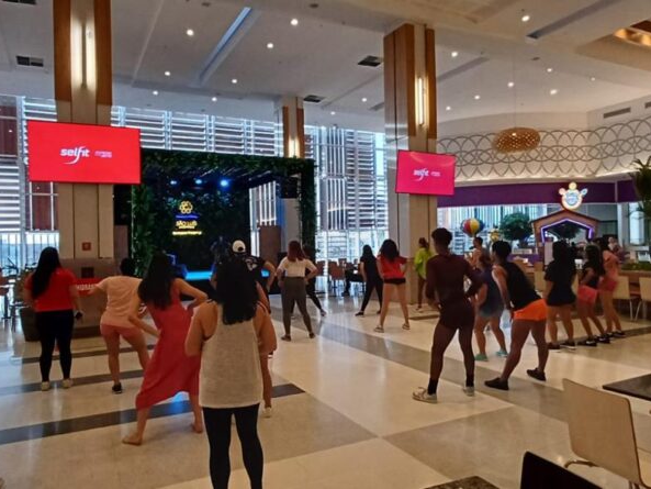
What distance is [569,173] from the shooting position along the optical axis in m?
18.4

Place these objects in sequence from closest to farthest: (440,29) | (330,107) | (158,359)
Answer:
1. (158,359)
2. (440,29)
3. (330,107)

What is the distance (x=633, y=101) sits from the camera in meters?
16.8

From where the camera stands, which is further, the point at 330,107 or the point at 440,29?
the point at 330,107

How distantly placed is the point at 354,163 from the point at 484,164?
4952 mm

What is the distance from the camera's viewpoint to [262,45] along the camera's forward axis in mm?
11073

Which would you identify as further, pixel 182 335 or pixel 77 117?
pixel 77 117

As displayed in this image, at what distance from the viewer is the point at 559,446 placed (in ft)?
10.9

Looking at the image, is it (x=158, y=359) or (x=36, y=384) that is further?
(x=36, y=384)

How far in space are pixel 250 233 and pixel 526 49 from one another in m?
9.63

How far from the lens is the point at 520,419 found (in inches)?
152

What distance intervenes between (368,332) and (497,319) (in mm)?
2252

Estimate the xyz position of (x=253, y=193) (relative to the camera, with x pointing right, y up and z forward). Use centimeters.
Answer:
(-249, 173, 1644)

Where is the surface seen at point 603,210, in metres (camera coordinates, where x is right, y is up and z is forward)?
(10.62, 1.30, 18.96)

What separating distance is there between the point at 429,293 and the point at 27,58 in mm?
11635

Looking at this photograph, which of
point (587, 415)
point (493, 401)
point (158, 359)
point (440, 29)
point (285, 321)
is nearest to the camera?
point (587, 415)

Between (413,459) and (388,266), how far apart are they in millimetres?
4603

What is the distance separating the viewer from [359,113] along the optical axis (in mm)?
16894

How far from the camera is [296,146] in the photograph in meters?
14.9

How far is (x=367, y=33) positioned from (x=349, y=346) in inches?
287

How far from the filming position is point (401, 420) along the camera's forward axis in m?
3.84

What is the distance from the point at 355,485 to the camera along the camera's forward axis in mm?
2832

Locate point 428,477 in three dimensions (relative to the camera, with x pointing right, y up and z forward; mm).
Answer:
(613, -1390, 2910)
